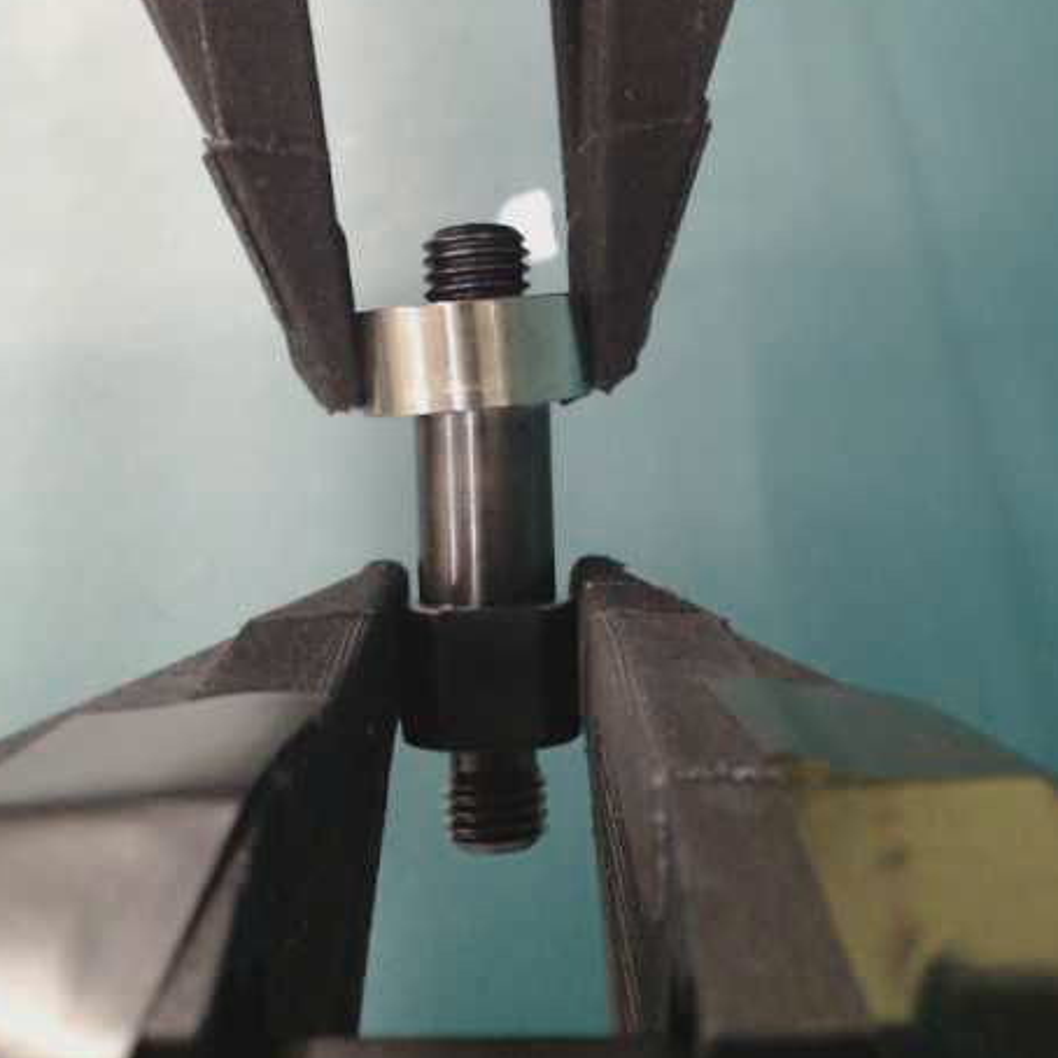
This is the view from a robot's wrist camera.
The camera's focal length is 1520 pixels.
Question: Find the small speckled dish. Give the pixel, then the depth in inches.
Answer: small speckled dish not visible

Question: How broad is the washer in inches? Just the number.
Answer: 0.4

